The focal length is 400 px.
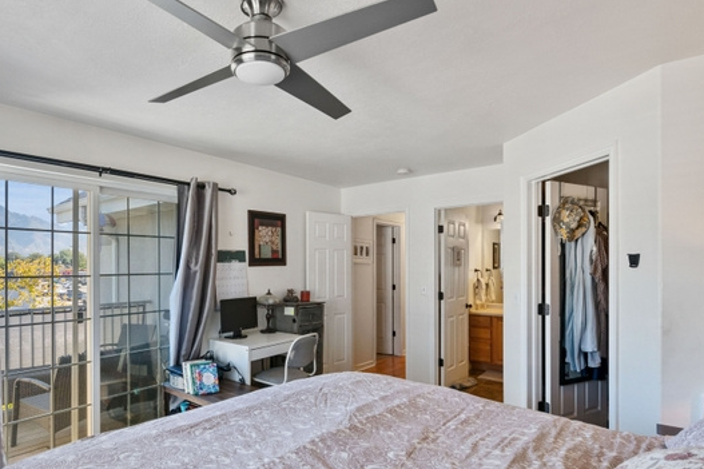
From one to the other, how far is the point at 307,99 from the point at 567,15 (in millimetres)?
1095

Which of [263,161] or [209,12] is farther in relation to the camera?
[263,161]

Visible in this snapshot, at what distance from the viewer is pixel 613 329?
271 cm

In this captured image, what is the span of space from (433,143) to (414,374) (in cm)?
264

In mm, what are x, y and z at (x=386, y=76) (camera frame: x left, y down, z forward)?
(-153, -843, 2329)

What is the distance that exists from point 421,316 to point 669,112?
2952 millimetres

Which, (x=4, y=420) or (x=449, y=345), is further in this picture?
(x=449, y=345)

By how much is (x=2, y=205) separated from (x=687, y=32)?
3.81m

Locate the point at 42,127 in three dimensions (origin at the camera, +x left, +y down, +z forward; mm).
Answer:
(2139, -739, 2490)

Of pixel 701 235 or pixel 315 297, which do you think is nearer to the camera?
pixel 701 235

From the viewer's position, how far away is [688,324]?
7.50 feet

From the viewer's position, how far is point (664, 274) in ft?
7.72

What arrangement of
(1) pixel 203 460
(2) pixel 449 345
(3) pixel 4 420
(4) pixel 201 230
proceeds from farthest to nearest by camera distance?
(2) pixel 449 345 > (4) pixel 201 230 > (3) pixel 4 420 > (1) pixel 203 460

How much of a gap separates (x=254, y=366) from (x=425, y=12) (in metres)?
3.50

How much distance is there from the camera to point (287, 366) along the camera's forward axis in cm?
320

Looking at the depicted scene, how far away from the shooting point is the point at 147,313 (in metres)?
3.21

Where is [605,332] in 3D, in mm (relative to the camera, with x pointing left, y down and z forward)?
(-1979, 812, 3636)

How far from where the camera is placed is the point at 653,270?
244 cm

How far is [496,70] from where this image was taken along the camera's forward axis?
2.36 metres

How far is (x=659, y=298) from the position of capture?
2.37m

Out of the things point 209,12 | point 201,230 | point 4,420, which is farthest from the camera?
point 201,230

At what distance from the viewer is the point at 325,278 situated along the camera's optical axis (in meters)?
4.95

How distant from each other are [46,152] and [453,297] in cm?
430
